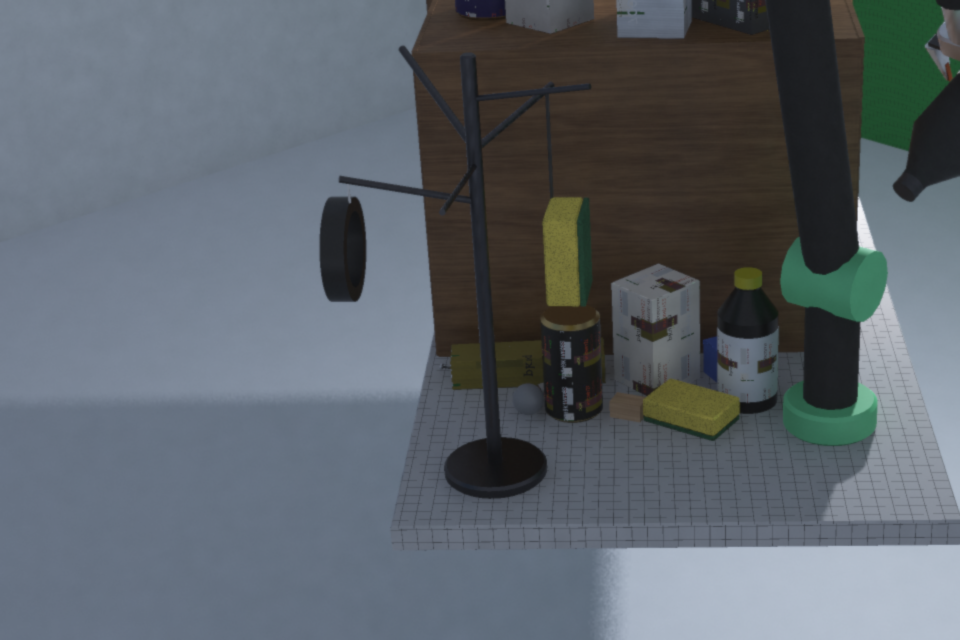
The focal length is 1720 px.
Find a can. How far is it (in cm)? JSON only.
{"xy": [572, 363], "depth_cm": 189.1}
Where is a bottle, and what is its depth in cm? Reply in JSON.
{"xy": [748, 344], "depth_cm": 188.4}
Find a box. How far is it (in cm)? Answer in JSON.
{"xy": [656, 328], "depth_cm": 192.8}
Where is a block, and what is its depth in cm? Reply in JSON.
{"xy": [627, 407], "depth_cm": 191.9}
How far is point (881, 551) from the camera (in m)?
3.31
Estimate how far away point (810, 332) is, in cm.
182.5
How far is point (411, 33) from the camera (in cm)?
571.4
